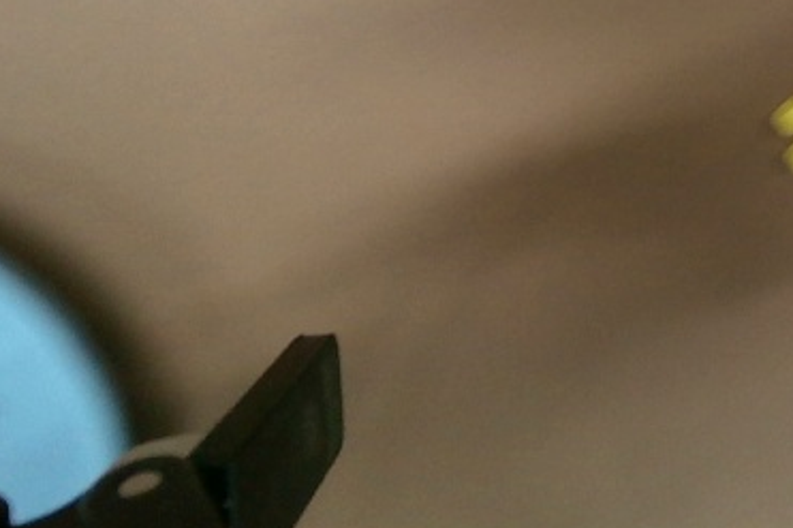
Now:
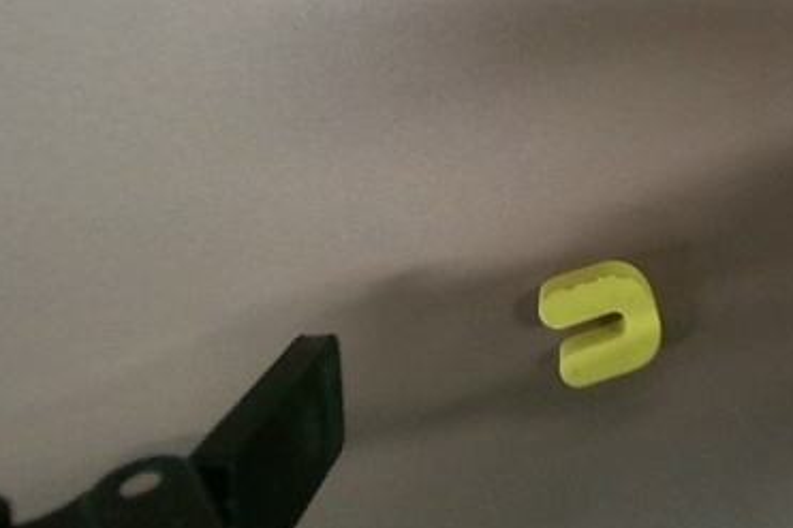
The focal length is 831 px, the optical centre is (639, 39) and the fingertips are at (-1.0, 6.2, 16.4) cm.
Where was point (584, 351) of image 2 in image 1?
out of view
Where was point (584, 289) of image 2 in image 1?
out of view
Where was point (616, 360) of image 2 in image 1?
out of view
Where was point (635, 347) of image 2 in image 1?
out of view
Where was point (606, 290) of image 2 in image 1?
out of view
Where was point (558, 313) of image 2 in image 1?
[791, 124]
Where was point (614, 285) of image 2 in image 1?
out of view
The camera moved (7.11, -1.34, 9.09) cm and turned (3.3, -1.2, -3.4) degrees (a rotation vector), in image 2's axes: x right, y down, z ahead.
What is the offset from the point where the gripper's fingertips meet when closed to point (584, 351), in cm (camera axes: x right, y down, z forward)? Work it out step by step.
Same point in image 1: out of view, so can't triangulate
Depth by eye ~ 18.0 cm
Right of the camera = (x - centre x) * depth / focal length = (584 - 639) * 18.0 / 831 = -1.2 cm
Down from the camera = (y - centre y) * depth / focal length = (351 - 39) * 18.0 / 831 = 6.8 cm
From the fingertips = (right, down, depth) - fingertips = (-1.2, 6.8, 18.0) - (-1.0, 6.2, 16.4) = (-0.2, 0.6, 1.6) cm
Would closing now pinch that exact spot? no
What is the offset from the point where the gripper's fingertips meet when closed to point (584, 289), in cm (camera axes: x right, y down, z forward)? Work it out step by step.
Same point in image 1: out of view, so can't triangulate
Depth by eye ~ 17.8 cm
Right of the camera = (x - centre x) * depth / focal length = (584 - 639) * 17.8 / 831 = -1.2 cm
Down from the camera = (y - centre y) * depth / focal length = (289 - 39) * 17.8 / 831 = 5.4 cm
From the fingertips = (right, down, depth) - fingertips = (-1.2, 5.4, 17.8) - (-1.0, 6.2, 16.4) = (-0.2, -0.8, 1.4) cm
Would closing now pinch that exact spot? maybe
